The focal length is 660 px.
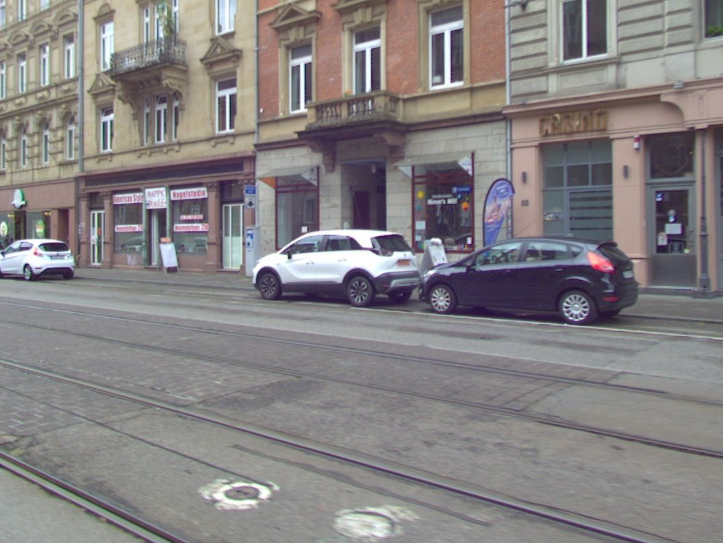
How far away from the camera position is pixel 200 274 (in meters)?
23.4

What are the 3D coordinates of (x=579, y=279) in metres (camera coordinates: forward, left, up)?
(11.42, -3.58, -0.11)

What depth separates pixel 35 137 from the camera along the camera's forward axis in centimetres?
3125

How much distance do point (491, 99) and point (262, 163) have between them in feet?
26.8

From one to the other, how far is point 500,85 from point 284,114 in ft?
24.1

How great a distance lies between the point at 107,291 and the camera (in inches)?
678

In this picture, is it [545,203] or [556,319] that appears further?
[545,203]

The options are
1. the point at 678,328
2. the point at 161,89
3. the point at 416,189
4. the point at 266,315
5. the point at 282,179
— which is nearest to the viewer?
the point at 678,328

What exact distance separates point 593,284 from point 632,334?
2.14m

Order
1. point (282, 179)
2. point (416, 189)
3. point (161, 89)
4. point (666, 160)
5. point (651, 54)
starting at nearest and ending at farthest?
point (651, 54), point (666, 160), point (416, 189), point (282, 179), point (161, 89)

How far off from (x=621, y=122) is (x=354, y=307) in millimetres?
7464

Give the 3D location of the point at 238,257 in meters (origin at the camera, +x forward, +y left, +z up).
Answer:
(23.23, 4.34, 0.46)

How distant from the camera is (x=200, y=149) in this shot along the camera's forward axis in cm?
2389

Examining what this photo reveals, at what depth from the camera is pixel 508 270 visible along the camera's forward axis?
12023 millimetres

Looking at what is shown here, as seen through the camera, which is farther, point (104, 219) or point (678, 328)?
point (104, 219)

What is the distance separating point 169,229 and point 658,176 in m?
17.1

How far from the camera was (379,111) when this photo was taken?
1778 centimetres

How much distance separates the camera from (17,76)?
107 ft

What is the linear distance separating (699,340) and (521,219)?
824cm

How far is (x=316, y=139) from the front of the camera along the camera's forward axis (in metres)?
19.5

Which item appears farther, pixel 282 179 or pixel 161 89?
pixel 161 89

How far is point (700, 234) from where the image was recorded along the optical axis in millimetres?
14487

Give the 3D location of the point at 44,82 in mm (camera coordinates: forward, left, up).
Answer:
(30858, 15556, 8958)
